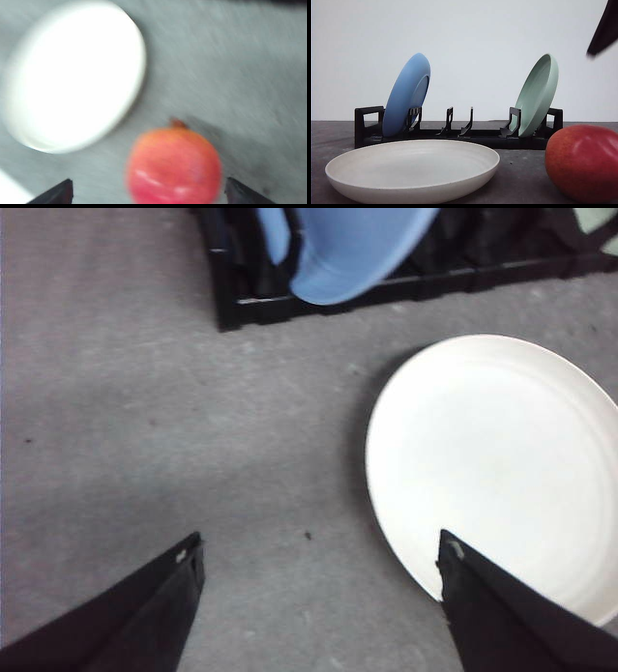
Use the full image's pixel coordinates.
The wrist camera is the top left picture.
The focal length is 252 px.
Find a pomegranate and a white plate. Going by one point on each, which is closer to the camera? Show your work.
Pomegranate: pixel (174, 176), depth: about 17.6 cm
White plate: pixel (74, 73), depth: about 33.9 cm
Compare the depths: 17.6 < 33.9
Closer: pomegranate
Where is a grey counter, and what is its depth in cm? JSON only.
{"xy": [256, 87], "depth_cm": 24.0}
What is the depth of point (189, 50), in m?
0.28
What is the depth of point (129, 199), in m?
0.26
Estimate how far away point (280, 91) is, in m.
0.23
